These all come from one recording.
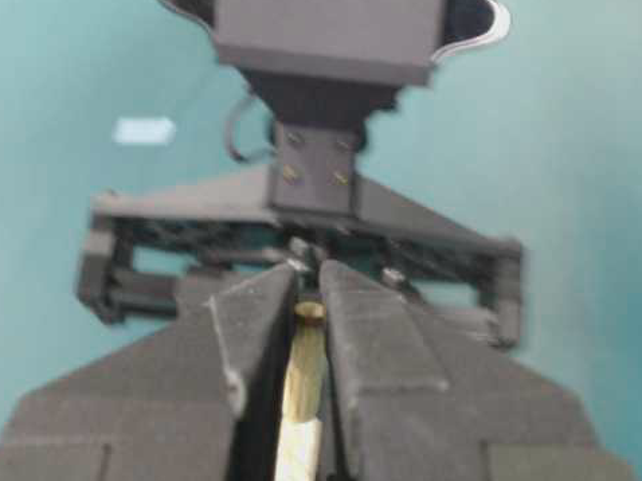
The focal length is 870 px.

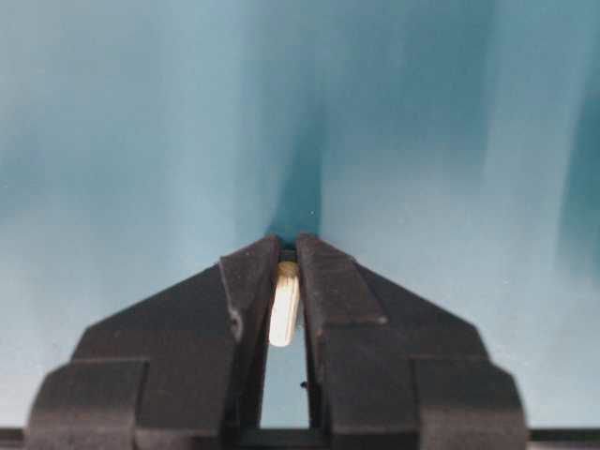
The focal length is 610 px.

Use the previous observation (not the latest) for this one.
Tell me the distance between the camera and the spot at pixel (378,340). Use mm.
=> The spot at pixel (378,340) sits about 110 mm away.
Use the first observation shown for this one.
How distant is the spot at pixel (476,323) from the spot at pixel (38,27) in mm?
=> Approximately 334 mm.
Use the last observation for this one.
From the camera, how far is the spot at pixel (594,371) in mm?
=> 195 mm from the camera.
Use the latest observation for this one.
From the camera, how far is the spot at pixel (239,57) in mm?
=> Somewhere near 159 mm.
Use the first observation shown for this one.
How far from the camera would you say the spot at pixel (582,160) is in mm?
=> Somewhere near 460 mm.
